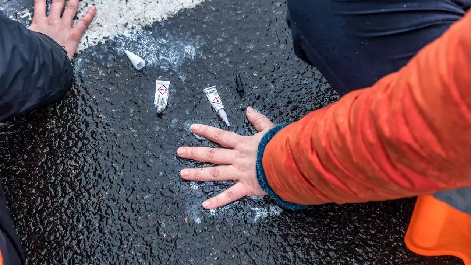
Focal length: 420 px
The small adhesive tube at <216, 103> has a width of 2 cm.
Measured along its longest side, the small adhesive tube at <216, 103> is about 8 cm.
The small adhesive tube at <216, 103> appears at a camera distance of 73 cm.
